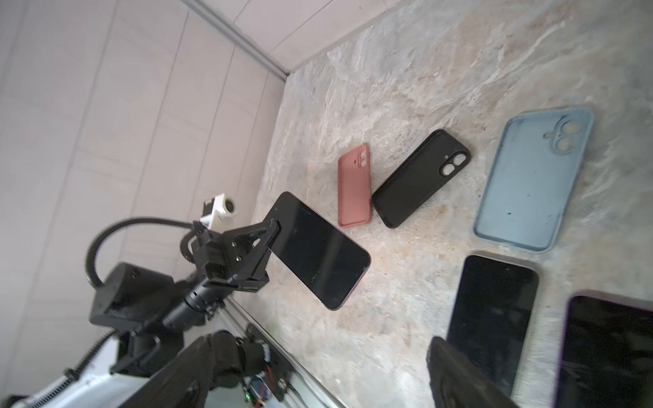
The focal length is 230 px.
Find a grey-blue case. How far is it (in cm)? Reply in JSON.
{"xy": [542, 143], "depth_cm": 26.3}
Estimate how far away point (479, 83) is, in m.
0.33
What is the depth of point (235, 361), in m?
0.47
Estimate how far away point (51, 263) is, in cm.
52.2
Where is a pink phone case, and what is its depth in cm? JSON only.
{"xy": [354, 186], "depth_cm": 45.5}
